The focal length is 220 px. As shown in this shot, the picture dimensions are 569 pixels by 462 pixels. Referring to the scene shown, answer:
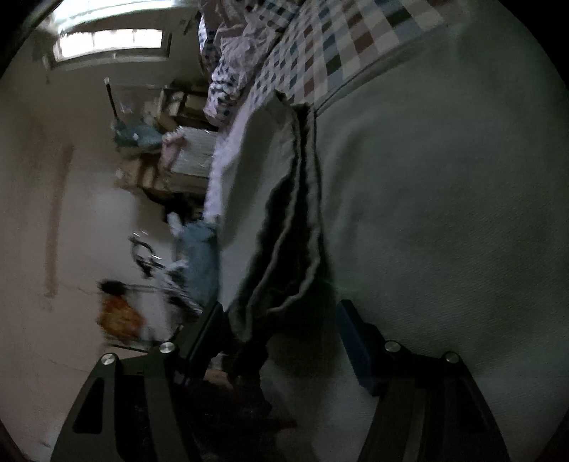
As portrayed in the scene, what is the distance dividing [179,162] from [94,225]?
1276mm

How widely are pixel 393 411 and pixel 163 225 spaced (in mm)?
2117

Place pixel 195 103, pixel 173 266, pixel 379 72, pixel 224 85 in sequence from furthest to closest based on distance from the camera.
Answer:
pixel 173 266 → pixel 195 103 → pixel 224 85 → pixel 379 72

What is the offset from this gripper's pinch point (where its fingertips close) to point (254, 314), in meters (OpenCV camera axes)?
(-0.017, 0.005, 0.003)

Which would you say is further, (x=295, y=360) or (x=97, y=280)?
(x=97, y=280)

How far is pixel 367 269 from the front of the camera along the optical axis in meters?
0.12

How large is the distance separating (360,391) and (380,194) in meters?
0.11

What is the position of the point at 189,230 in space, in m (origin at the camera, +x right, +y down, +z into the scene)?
(-0.302, -0.057, 0.681)

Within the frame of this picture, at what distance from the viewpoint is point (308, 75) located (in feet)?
0.71

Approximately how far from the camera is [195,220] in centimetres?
173.0

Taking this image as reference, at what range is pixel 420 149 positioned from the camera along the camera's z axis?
3.35 inches

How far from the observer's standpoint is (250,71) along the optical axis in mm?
450

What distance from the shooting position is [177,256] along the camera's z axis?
156.9 cm

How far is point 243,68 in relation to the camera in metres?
0.46

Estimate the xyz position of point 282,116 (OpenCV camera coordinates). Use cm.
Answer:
(0.2, -12.3, 18.1)

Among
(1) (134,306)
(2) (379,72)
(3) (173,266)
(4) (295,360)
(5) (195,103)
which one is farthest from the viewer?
(1) (134,306)

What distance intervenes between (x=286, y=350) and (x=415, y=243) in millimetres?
134

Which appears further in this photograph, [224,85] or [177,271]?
[177,271]

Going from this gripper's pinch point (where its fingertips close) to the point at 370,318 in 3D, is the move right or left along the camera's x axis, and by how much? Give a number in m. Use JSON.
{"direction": "right", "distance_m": 0.048}

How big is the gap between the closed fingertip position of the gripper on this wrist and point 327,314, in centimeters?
3.1

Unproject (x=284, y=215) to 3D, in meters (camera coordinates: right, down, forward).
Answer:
(0.003, -0.024, 0.161)

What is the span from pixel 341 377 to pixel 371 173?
0.12m

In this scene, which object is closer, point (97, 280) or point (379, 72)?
point (379, 72)

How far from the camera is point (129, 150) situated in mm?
1347

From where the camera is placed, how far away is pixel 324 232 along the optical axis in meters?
0.15

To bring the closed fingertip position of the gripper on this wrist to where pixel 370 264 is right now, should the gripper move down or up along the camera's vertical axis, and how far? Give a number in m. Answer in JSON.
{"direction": "up", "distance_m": 0.027}

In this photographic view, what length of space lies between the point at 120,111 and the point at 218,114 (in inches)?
50.81
